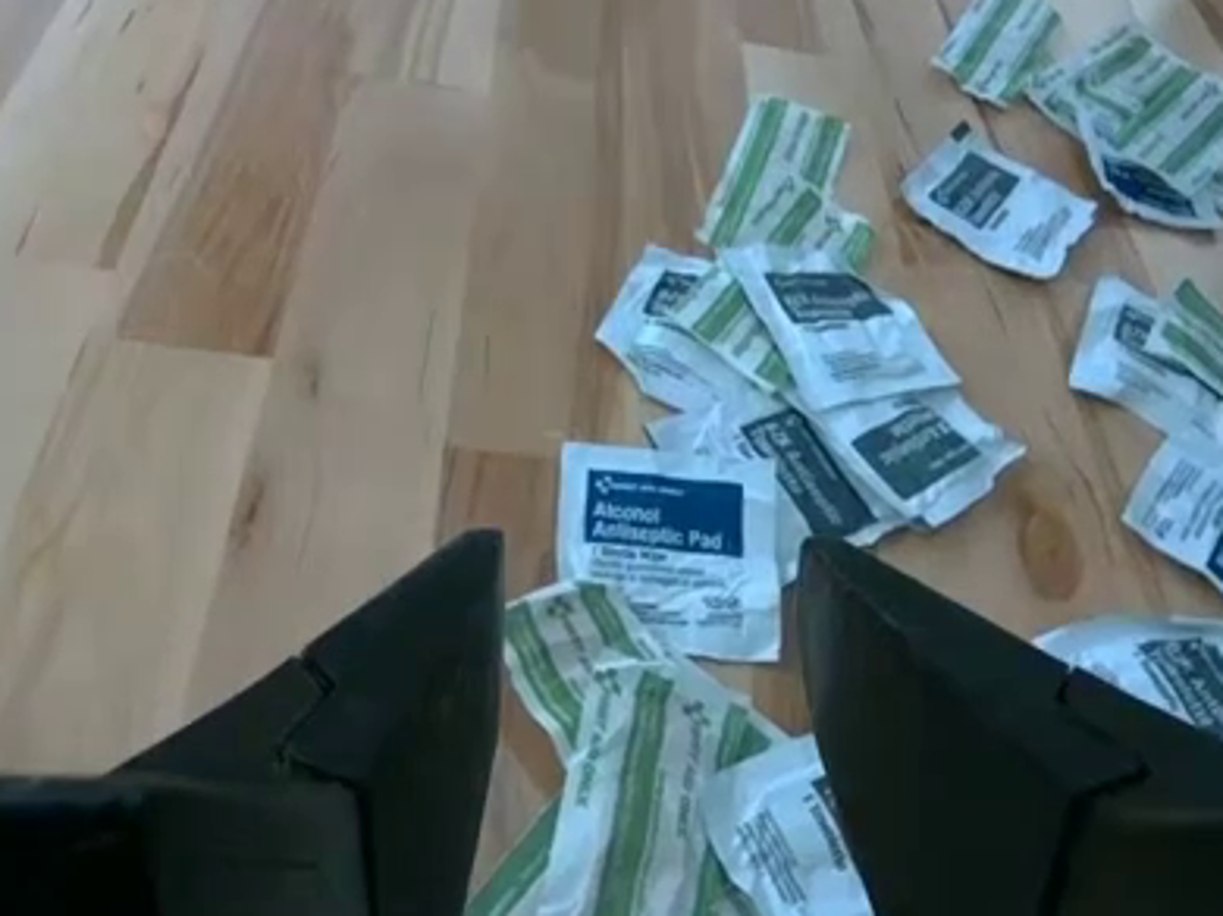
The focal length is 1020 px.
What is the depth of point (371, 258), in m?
0.274
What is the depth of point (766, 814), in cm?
19.8
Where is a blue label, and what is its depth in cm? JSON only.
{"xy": [647, 509], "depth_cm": 23.9}
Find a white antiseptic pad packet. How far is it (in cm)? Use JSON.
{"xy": [1212, 509], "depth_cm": 27.1}
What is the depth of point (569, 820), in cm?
18.8
